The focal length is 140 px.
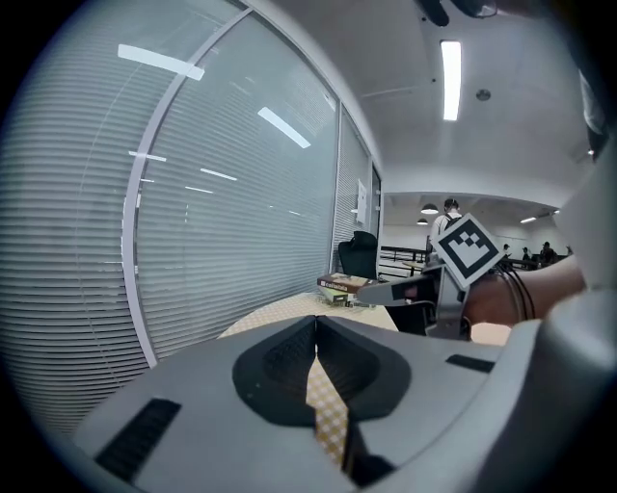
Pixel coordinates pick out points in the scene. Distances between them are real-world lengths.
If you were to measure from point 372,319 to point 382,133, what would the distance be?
3575 mm

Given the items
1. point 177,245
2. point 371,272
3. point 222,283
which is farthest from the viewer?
point 371,272

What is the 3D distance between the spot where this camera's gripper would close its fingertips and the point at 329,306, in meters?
0.492

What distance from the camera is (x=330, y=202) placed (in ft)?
3.453

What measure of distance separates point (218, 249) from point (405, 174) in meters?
3.438

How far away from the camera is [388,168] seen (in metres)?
2.711

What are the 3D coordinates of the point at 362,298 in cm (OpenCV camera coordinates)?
(7.8, 7.8, 20.0)

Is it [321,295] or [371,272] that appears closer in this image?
[321,295]

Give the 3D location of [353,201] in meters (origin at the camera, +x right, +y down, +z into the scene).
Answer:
(0.448, -0.458, 1.434)

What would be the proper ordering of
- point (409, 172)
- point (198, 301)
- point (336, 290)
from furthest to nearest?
point (409, 172), point (336, 290), point (198, 301)

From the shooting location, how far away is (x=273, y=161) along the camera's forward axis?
2.003 feet

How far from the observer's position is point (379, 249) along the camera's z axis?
2755 millimetres

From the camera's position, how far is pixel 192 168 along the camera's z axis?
35.7 centimetres

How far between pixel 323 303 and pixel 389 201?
3732 millimetres

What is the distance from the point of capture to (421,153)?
90.95 inches

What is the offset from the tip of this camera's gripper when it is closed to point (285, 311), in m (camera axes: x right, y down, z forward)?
(-0.095, 0.184, 0.387)

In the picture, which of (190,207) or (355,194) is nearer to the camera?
(190,207)

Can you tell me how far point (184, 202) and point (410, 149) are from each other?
380.7cm

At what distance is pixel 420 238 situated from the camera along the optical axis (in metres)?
3.283

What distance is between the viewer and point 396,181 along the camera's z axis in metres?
2.629

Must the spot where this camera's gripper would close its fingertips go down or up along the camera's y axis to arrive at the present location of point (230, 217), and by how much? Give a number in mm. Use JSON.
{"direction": "up", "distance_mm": 161}

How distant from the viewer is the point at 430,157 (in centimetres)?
222.6

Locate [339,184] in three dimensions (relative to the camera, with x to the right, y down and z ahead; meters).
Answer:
(0.252, -0.520, 1.157)

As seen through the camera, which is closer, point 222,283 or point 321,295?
point 222,283

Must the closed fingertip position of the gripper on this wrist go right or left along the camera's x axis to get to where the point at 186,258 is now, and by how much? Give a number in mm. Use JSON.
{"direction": "left", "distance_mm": 401}

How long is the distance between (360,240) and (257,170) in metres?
0.942

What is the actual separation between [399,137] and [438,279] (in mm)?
3766
